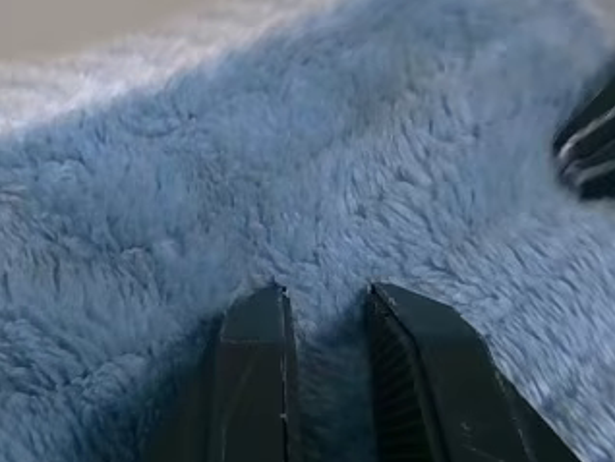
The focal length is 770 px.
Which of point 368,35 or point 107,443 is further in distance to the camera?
point 368,35

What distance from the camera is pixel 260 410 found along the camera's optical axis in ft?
0.23

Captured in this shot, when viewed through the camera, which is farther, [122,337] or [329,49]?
[329,49]

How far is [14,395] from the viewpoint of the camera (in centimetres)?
8.3

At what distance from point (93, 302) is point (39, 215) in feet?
0.05

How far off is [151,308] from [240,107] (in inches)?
1.50

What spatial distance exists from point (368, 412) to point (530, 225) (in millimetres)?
45

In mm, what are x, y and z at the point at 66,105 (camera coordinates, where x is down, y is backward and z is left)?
(-19, -112, 36)

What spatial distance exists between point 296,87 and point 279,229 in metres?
0.03

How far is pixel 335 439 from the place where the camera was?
0.294 feet

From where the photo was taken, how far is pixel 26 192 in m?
0.10

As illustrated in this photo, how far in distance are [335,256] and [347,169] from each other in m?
0.02

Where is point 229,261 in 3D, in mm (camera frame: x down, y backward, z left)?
(4, -105, 11)

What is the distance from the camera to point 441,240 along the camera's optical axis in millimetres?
115

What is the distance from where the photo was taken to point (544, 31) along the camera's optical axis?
0.14 m

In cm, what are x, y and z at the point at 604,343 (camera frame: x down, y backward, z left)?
(1.5, -10.7, -4.1)

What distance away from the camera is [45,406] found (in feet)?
0.28

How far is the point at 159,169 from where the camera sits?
0.11 metres

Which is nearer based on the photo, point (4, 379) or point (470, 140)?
point (4, 379)

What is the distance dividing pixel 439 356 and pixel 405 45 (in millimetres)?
71

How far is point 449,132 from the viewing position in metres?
0.13
